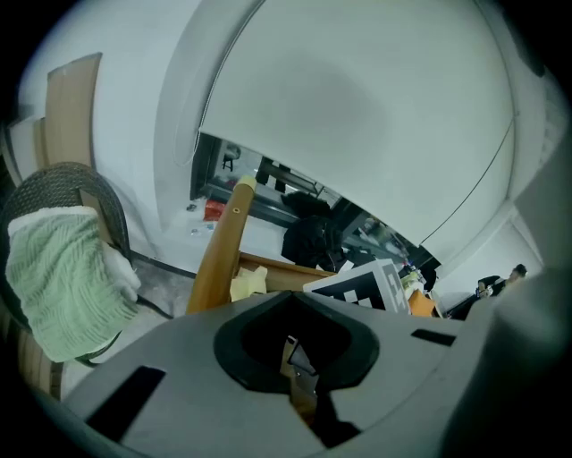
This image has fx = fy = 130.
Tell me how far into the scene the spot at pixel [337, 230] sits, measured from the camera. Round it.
Approximately 77 cm

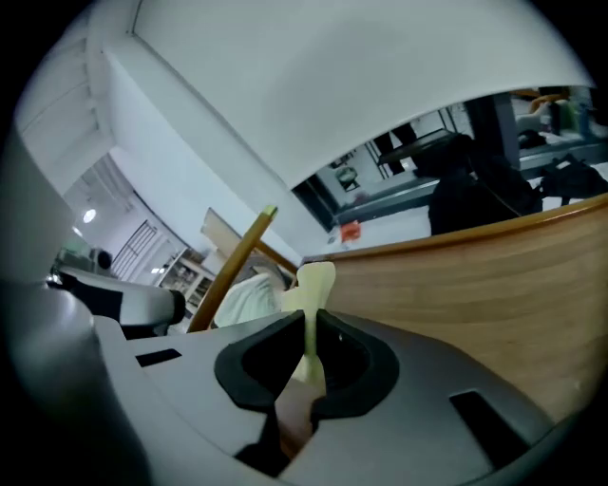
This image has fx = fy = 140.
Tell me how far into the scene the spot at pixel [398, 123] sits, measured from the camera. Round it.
Approximately 30 cm

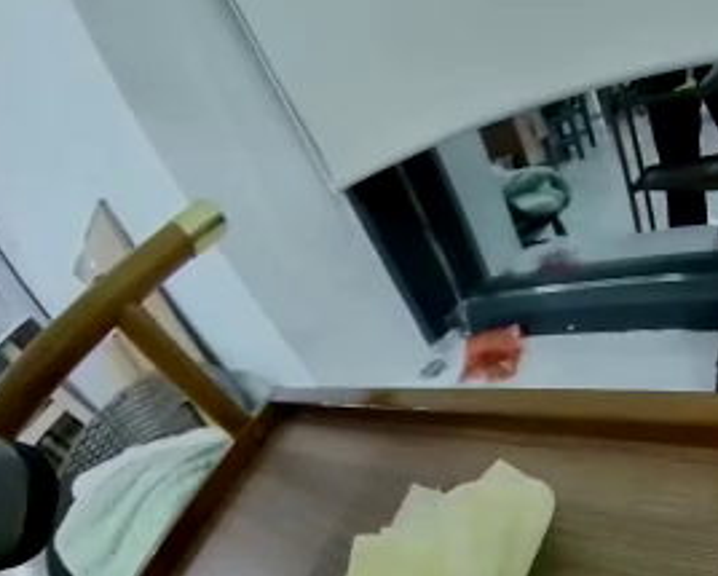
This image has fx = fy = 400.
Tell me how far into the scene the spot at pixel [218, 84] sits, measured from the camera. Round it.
Approximately 61 cm

